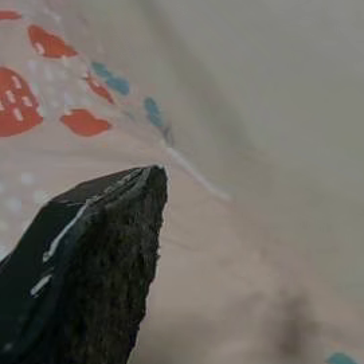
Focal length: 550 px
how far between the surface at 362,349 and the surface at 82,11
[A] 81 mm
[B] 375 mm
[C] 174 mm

B

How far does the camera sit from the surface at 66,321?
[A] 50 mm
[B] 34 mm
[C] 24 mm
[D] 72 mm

D

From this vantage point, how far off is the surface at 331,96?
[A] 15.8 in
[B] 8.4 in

A

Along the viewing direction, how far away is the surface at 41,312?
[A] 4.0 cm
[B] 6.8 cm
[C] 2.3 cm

B

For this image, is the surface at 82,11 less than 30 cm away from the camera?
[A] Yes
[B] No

B

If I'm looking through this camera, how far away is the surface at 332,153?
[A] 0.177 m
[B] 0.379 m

B

